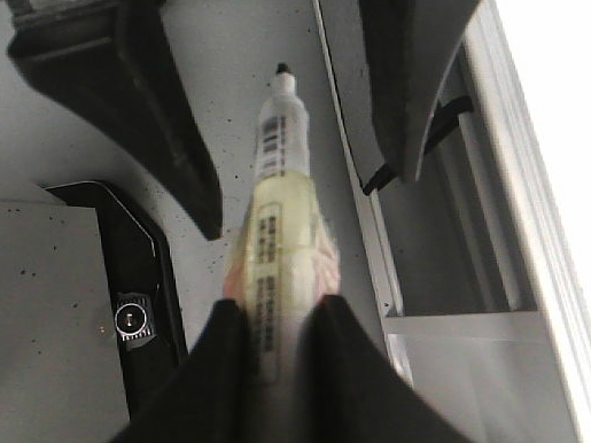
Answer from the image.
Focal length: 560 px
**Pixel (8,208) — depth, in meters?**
0.654 m

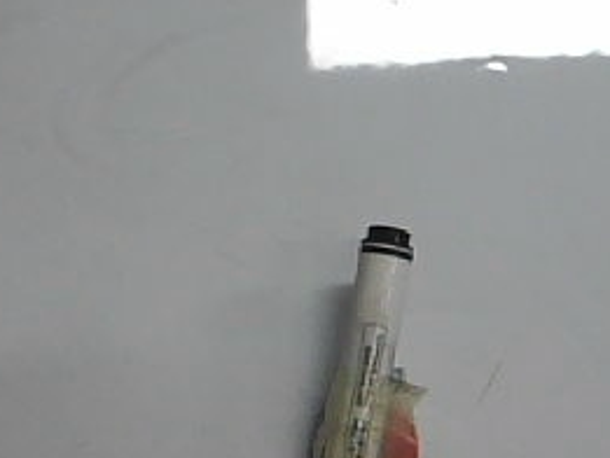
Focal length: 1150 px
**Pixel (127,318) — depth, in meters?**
0.345 m

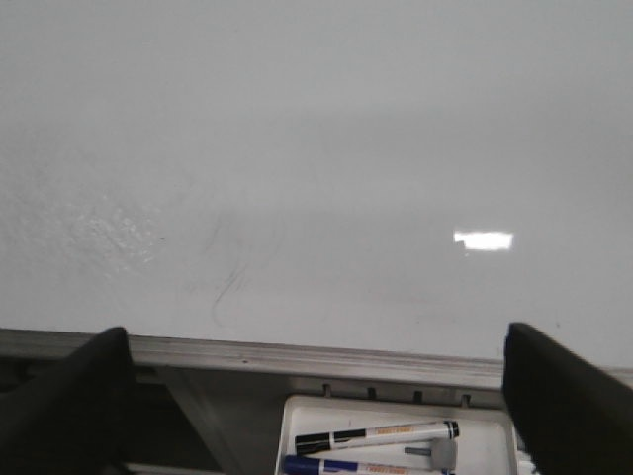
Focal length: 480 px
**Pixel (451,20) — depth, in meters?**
0.287 m

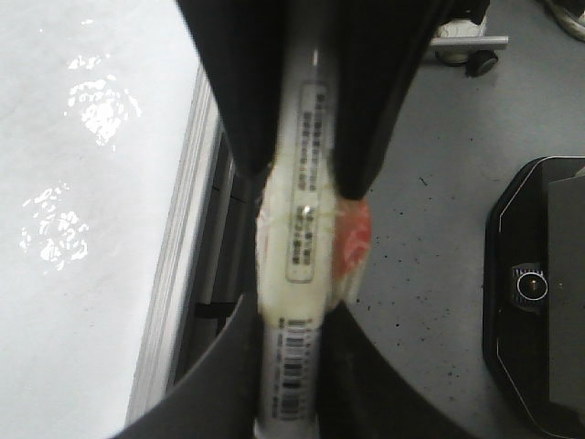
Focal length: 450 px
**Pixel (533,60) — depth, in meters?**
1.075 m

